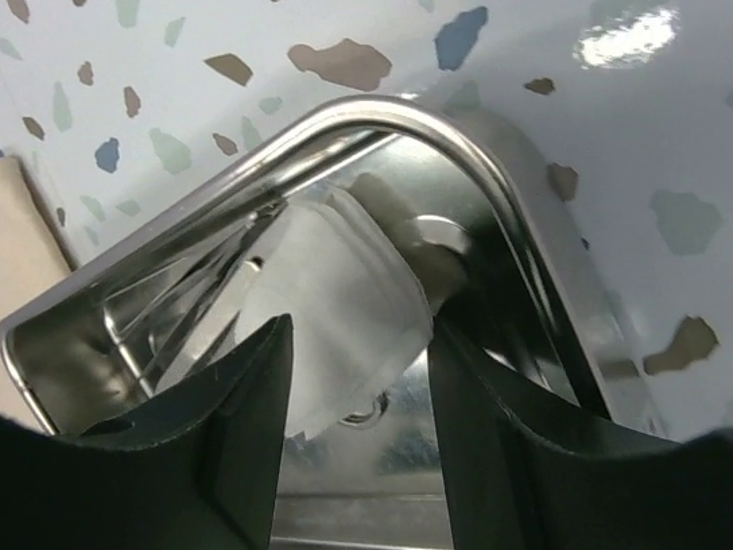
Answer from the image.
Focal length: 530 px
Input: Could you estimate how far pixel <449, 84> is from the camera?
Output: Around 12.5 centimetres.
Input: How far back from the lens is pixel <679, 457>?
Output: Approximately 3.8 centimetres.
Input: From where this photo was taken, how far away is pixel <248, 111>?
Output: Approximately 15.9 centimetres.
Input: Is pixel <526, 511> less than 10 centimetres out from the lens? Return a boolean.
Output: true
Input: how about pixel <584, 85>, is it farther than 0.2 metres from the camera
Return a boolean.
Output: false
